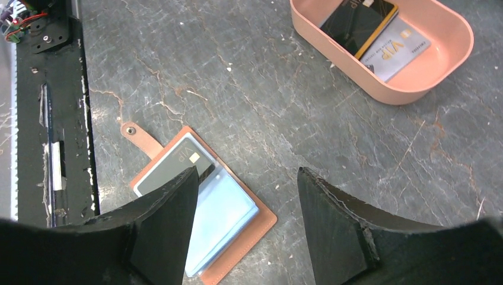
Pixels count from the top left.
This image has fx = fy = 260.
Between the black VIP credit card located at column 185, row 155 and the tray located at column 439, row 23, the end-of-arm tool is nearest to the black VIP credit card.
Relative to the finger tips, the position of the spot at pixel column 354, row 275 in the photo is lower.
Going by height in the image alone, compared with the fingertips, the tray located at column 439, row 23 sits higher.
